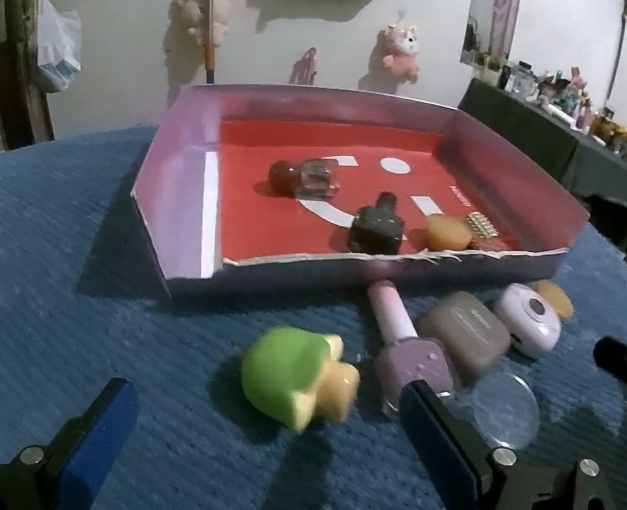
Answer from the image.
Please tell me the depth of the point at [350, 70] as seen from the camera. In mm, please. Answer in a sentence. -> The distance from the camera to the point at [350, 70] is 1254mm.
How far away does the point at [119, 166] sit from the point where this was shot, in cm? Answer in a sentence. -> The point at [119, 166] appears at a camera distance of 28.9cm.
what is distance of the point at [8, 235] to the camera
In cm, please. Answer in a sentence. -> From the viewpoint of this photo, the point at [8, 235] is 19.3cm away.
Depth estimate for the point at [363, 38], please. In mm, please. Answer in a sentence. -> Looking through the camera, the point at [363, 38] is about 1171mm away.
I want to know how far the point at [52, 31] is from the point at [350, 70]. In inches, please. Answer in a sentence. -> Taking depth into account, the point at [52, 31] and the point at [350, 70] are 42.3in apart.
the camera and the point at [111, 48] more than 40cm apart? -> Yes
